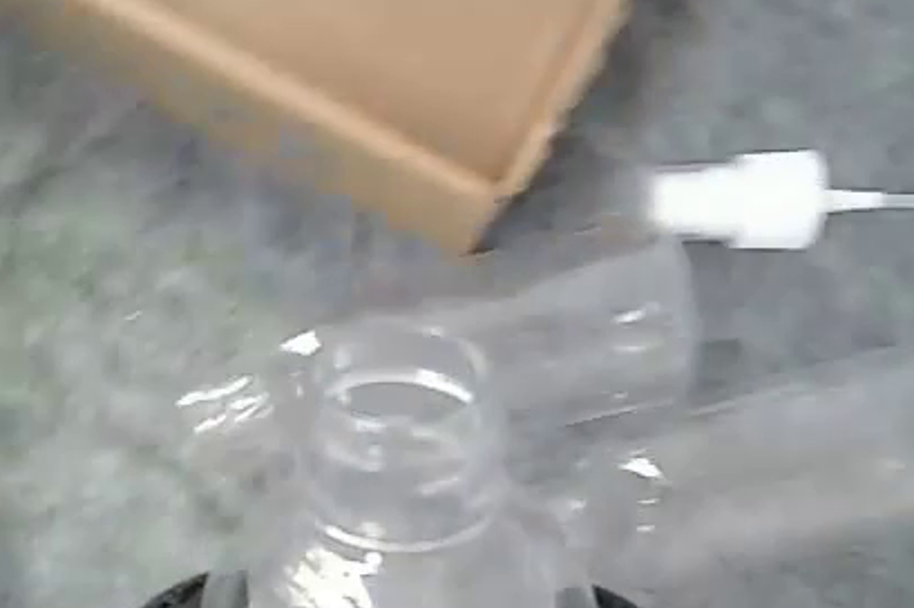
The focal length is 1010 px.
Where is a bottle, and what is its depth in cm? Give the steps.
Location: (892, 439)
Opposite edges: (771, 383), (809, 551)
Apparent span = √((809 - 771)² + (551 - 383)²) = 172 px
Physical span ≈ 4.2 cm
Depth = focal length · physical span / apparent span = 1010 · 4.2 / 172 = 24.7 cm
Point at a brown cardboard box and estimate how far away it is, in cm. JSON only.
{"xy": [401, 54], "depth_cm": 25.0}
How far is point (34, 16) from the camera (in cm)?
22.7
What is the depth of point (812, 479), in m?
0.251
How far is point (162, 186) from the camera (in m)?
0.247
